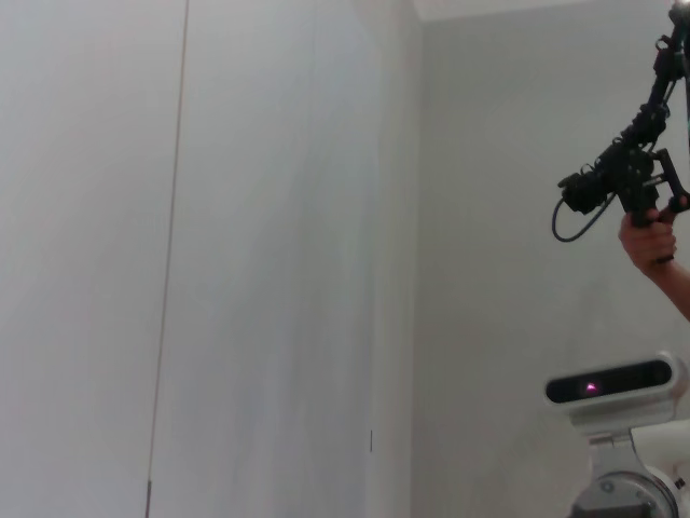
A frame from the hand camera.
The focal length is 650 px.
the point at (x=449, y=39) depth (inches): 75.0
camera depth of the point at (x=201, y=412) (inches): 28.7
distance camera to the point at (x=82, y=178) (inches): 22.4
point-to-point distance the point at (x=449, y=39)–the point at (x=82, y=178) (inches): 61.0
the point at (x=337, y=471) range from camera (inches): 44.9
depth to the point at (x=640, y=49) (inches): 68.8
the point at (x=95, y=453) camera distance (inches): 22.5
